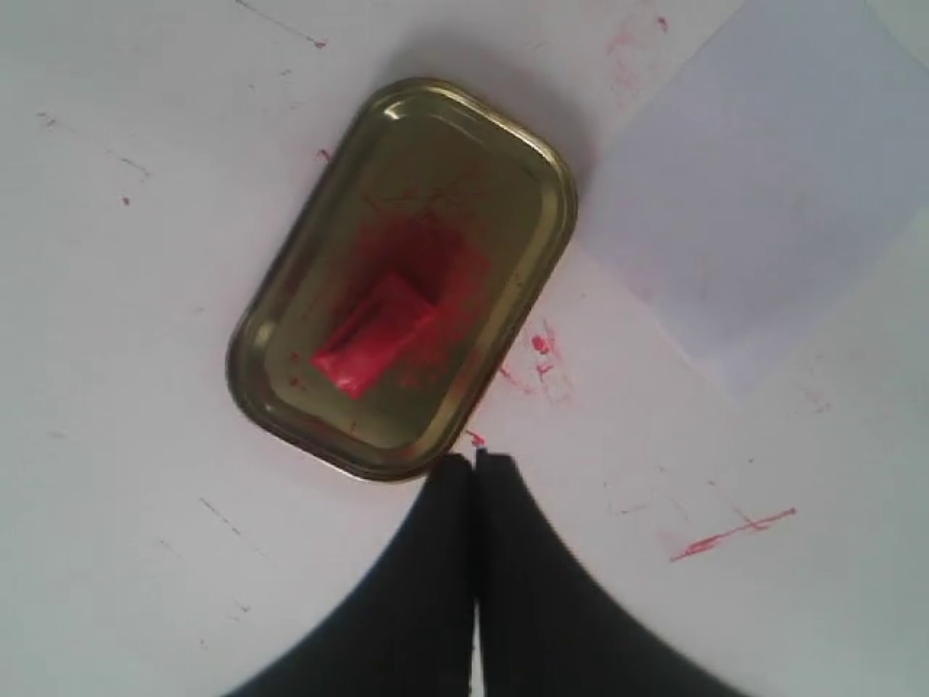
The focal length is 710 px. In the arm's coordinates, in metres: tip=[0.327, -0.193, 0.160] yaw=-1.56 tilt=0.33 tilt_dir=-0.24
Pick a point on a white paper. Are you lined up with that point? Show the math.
White paper: pixel (772, 173)
Where the gripper would land: (433, 388)
Offset right in the picture ≈ 0.127 m
Offset up in the picture ≈ 0.080 m
Picture right, in the arm's axes = (cos(yaw), sin(yaw)) = (cos(-1.56), sin(-1.56)) = (0.011, -1.000)
Picture up, in the arm's axes = (-sin(yaw), cos(yaw)) = (1.000, 0.011)
Move = offset right · picture right + offset up · picture up = 0.127 · (0.011, -1.000) + 0.080 · (1.000, 0.011) = (0.081, -0.126) m
Target = tip + move = (0.327, -0.193) + (0.081, -0.126) = (0.408, -0.319) m
Distance to move = √(0.081² + (-0.126)²) = 0.150 m
Lined up (within 0.02 m)? 0.150 ≥ 0.02, so no
